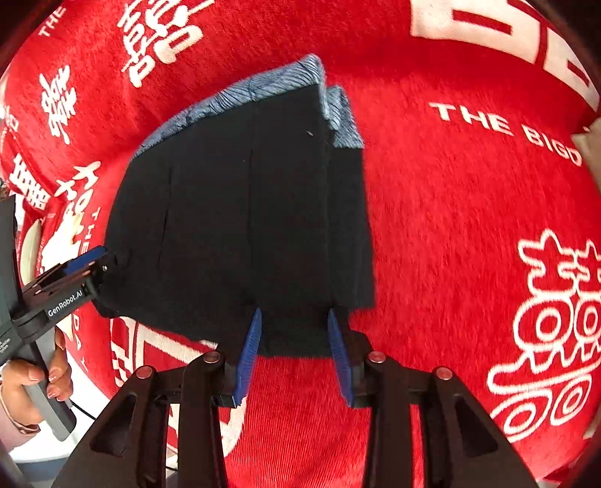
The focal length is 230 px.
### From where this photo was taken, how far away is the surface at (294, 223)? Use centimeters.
13.2

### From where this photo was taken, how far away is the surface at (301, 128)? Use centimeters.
13.7

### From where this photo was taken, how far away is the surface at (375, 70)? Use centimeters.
17.6

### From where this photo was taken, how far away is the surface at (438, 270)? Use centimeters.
12.7

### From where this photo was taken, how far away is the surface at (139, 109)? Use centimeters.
23.6

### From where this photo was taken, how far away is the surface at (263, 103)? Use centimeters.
14.6

